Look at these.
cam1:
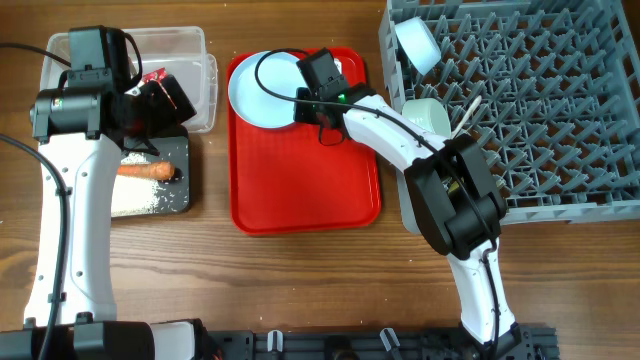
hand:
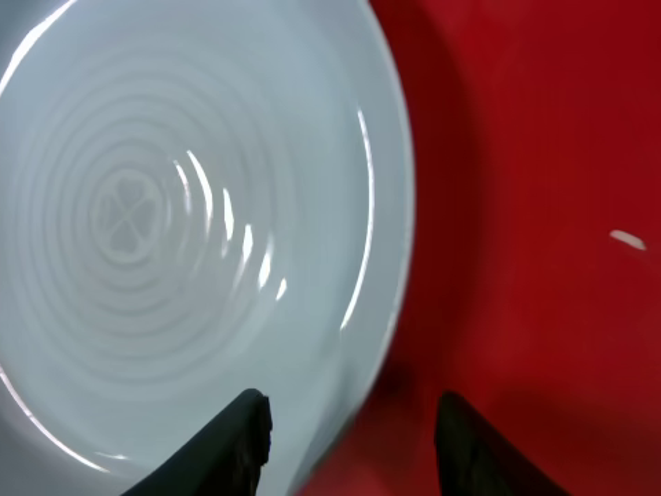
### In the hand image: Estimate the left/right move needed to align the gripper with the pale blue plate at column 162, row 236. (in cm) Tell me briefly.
5.8 cm left.

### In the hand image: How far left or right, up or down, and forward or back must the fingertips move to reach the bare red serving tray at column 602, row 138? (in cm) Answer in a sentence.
5.7 cm right, 5.2 cm up and 3.0 cm forward to get there.

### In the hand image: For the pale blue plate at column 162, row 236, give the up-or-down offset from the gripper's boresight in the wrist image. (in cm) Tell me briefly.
Approximately 1.7 cm up.

